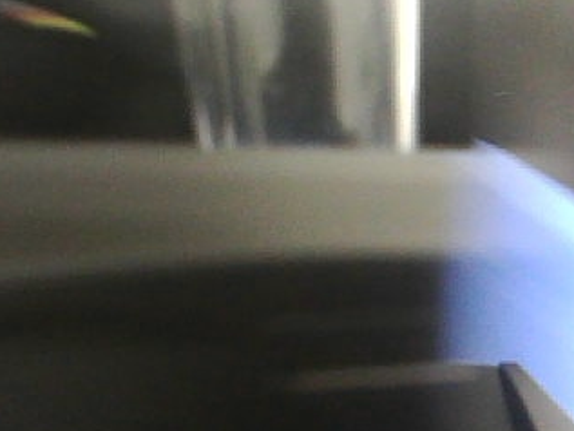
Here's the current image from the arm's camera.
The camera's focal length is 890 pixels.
The camera's distance to the spot at pixel (457,406) comes out to 9.2 centimetres.
The camera's distance to the spot at pixel (569,267) comes out to 32.8 centimetres.
The camera's distance to the spot at pixel (53,40) comes out to 14.5 centimetres.
The camera's distance to the spot at pixel (76,267) comes out to 7.9 centimetres.
